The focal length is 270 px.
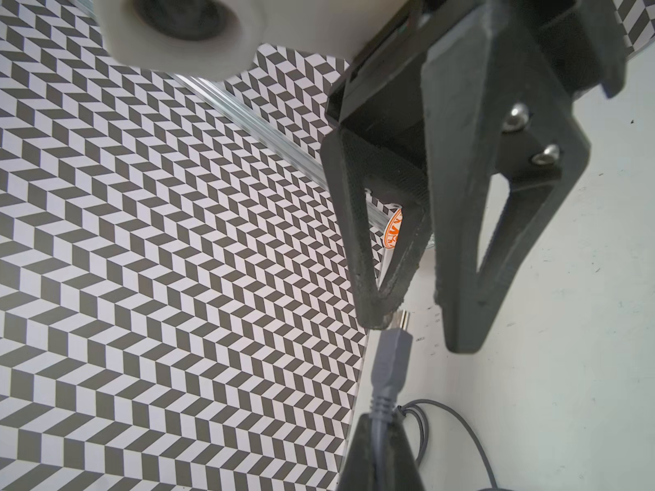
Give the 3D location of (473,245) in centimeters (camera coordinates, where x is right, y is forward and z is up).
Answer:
(4.1, 7.2, 0.0)

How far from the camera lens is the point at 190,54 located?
3.39 inches

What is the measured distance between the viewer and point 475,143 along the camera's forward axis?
0.208ft

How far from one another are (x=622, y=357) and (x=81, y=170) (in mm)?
688

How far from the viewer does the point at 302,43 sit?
10.0 centimetres

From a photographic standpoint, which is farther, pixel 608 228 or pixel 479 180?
pixel 608 228

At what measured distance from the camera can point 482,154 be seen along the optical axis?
0.065m

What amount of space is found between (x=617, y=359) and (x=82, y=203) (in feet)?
2.157

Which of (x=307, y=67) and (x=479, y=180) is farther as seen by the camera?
(x=307, y=67)

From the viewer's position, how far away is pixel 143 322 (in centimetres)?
42.0

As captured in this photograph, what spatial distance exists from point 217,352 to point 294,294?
0.159 metres

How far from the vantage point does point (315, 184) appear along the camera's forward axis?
2.240ft

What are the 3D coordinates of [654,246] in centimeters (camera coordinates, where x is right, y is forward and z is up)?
(30.2, 21.4, 0.1)

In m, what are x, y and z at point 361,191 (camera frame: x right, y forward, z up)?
(0.015, 0.113, 0.020)

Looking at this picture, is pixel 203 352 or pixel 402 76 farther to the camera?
pixel 203 352

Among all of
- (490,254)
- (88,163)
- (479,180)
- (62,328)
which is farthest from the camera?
(88,163)

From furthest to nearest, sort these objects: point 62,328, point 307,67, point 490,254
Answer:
point 307,67
point 62,328
point 490,254

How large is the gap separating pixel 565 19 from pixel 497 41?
0.069 ft

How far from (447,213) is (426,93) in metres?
0.030

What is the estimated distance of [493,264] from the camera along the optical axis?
0.084 m

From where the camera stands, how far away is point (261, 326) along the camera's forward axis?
1.614 ft

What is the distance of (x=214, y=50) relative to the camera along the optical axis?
0.284 ft

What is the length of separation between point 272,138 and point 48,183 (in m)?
0.362
